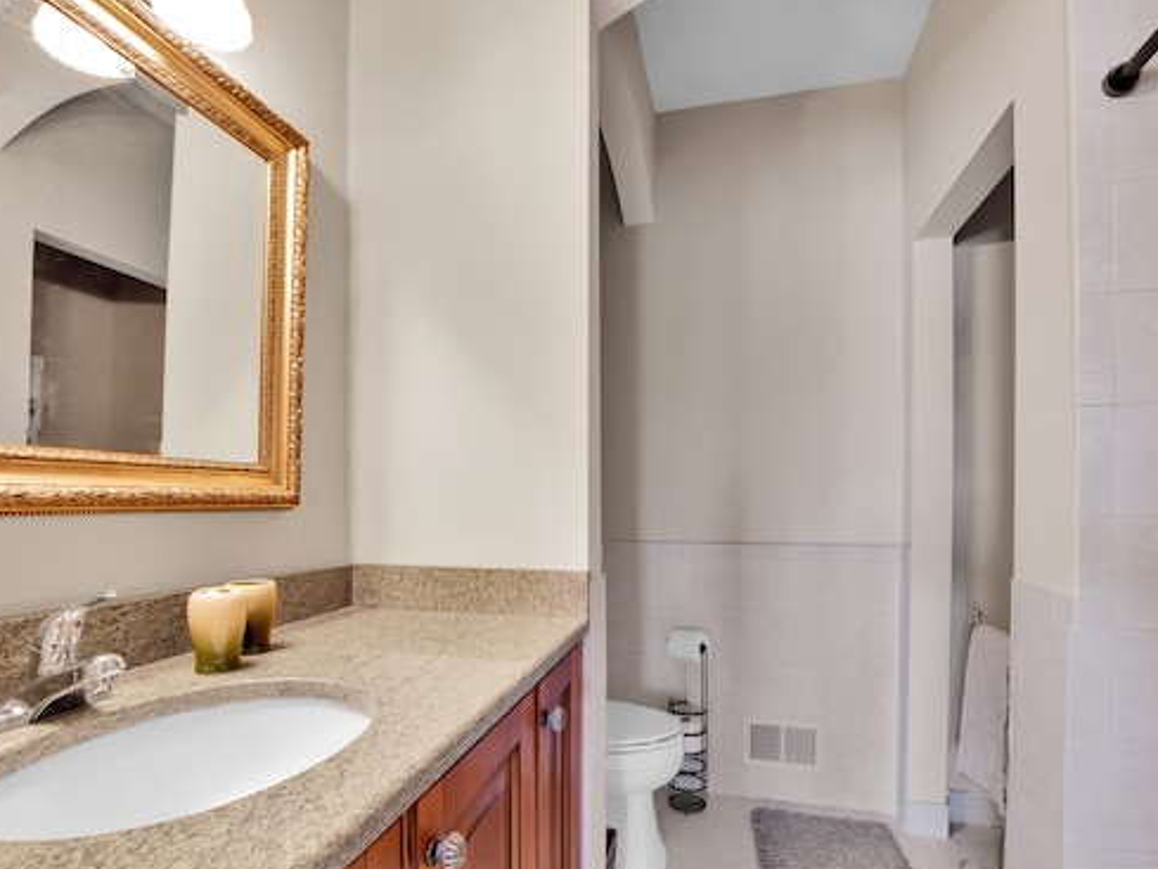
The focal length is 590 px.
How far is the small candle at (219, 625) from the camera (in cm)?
86.2
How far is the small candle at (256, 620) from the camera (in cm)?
97.1
